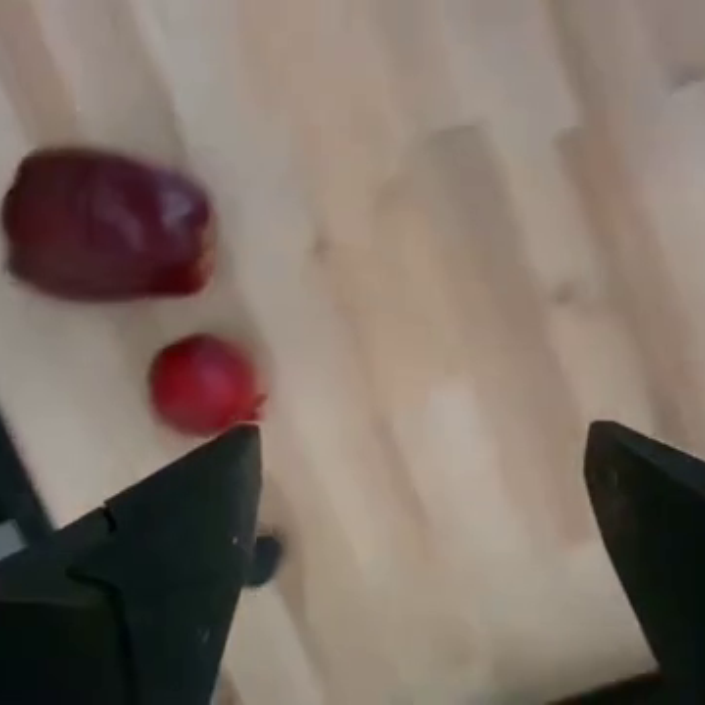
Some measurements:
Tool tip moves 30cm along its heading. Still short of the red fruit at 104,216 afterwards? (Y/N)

N

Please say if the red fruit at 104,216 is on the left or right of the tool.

left

